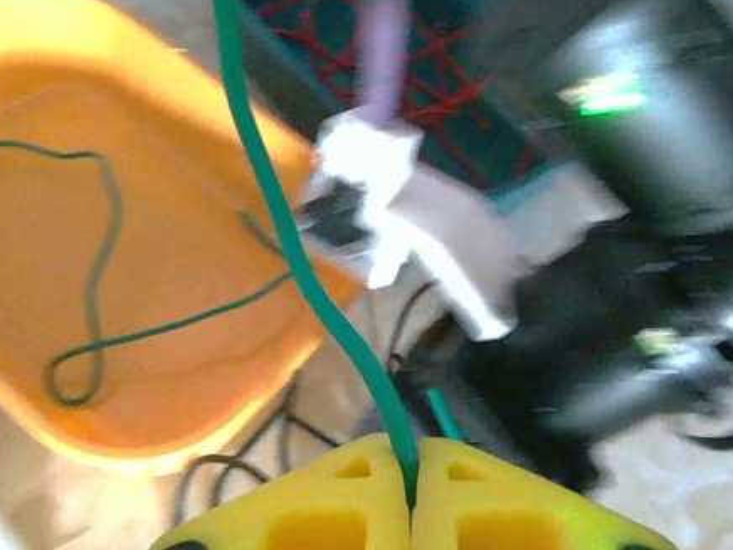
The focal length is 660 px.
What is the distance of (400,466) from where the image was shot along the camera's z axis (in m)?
0.083

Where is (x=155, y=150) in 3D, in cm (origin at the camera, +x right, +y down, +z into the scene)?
(-11.7, -7.0, 37.2)

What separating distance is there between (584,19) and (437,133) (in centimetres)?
30.7

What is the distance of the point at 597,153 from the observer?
0.432 ft

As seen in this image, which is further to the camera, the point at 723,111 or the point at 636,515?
the point at 636,515

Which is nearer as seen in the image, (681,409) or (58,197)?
(681,409)

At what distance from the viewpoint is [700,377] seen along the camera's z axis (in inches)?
6.60

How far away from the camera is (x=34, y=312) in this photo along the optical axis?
0.314 meters

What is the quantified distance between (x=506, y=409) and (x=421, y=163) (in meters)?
0.242

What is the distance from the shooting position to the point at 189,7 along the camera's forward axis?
445 mm

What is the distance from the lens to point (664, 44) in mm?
112

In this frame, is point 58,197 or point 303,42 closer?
point 58,197

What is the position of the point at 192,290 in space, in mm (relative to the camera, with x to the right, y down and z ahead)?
(-86, 7, 335)

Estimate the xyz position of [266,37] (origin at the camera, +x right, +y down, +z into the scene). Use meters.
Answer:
(-0.053, -0.126, 0.347)

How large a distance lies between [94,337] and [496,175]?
0.805ft

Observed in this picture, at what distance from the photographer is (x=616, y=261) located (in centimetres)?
17.3

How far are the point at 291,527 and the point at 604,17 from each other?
95 millimetres

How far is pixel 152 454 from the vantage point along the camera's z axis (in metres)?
0.231

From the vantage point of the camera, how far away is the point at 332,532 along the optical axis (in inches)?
2.98

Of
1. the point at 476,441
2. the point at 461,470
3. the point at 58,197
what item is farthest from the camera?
the point at 58,197

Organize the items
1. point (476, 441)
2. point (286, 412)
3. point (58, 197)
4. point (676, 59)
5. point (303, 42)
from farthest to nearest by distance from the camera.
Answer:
point (303, 42) → point (58, 197) → point (286, 412) → point (476, 441) → point (676, 59)

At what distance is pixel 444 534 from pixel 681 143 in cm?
9.3

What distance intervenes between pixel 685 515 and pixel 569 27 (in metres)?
0.284
